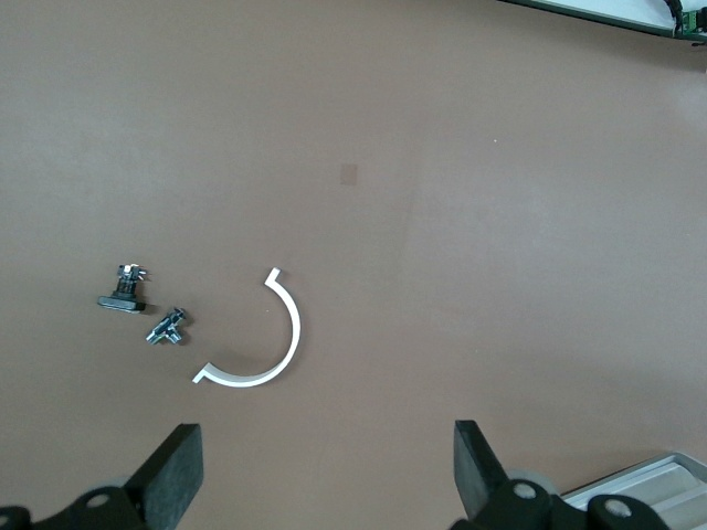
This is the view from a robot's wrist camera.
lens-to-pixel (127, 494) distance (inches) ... 4.4
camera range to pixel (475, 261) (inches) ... 24.1
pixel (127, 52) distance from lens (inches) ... 22.6
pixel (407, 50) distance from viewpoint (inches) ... 23.2
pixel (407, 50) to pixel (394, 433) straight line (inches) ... 21.4
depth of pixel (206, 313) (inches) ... 23.6
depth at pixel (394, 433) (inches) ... 24.5
